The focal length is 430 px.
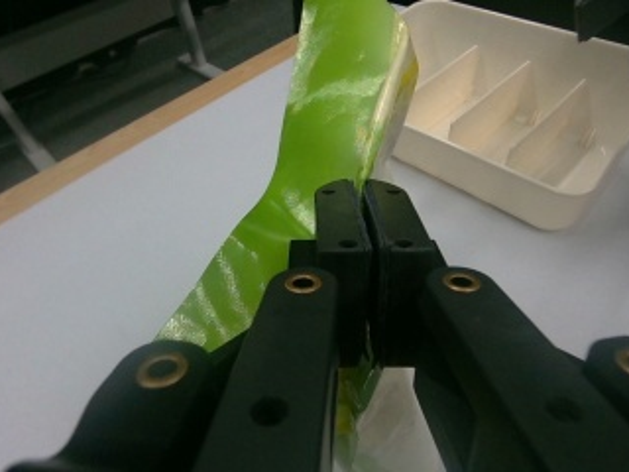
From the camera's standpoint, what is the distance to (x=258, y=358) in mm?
59

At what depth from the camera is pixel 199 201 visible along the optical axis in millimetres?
388

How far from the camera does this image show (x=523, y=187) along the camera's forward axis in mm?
302

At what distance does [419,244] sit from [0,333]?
34.2 cm

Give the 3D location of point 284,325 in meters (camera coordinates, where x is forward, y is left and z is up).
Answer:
(0.066, 0.005, -0.014)

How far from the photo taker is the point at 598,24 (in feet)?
0.636

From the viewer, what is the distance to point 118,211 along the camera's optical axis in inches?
15.26

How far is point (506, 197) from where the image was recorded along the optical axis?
0.324m

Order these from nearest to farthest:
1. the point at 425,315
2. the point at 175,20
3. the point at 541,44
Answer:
the point at 425,315, the point at 541,44, the point at 175,20

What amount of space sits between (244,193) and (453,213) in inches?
7.23

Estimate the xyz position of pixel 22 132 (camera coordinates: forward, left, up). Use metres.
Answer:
(1.480, 1.000, 0.354)

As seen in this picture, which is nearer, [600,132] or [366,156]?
[366,156]

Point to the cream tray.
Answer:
(521,126)

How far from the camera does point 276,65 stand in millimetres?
546

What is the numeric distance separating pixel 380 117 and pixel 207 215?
0.273 metres

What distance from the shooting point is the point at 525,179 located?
29.5 cm

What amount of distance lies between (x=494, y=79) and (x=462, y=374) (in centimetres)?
42.0

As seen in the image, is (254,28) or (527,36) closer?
(527,36)
